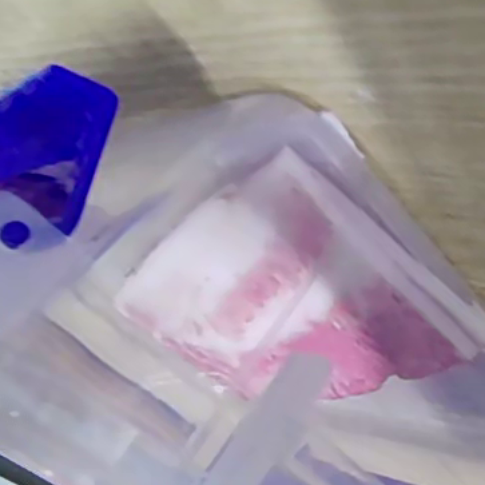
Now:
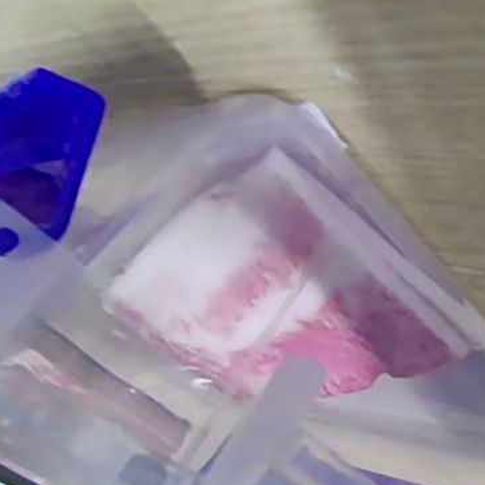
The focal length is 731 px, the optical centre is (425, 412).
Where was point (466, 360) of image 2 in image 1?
[475, 362]
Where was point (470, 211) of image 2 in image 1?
[483, 228]
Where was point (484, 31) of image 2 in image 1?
out of view
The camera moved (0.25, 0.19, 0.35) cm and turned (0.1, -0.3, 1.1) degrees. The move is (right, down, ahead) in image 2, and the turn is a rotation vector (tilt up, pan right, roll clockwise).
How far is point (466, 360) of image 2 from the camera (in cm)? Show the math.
Same point in image 1: (475, 362)
Lens distortion: small
Corrected for the turn = (475, 362) rotated by (-0.1, 0.3, -1.1) degrees = (478, 362)
Parallax in x = 478 − 466 = 12 px
Pixels from centre = 478 − 425 = 53 px
Depth = (focal length × move right − pixels from centre × move ahead) ÷ parallax = (731 × 0.25 − 53 × 0.35) ÷ 12 = (182.75 − 18.55) ÷ 12 = 164.2 ÷ 12 = 13.7 cm
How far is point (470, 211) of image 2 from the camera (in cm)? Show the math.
Same point in image 1: (483, 228)
Lens distortion: small
Corrected for the turn = (483, 228) rotated by (-0.1, 0.3, -1.1) degrees = (483, 228)
Parallax in y = 228 − 211 = 17 px
Pixels from centre = 228 − 412 = -184 px
Depth = (focal length × move down − pixels from centre × move ahead) ÷ parallax = (731 × 0.19 − (-184) × 0.35) ÷ 17 = (138.89 − (-64.4)) ÷ 17 = 203.29 ÷ 17 = 12.0 cm
